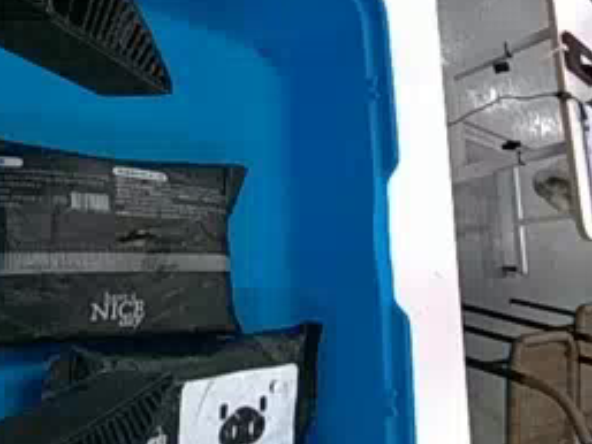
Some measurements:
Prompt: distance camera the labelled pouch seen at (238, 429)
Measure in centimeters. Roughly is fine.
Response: Around 24 cm

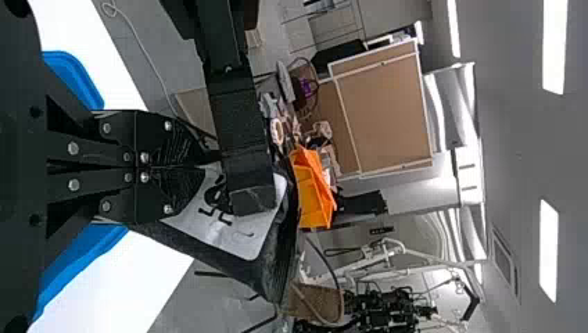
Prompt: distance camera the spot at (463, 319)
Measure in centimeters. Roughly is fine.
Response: Around 267 cm

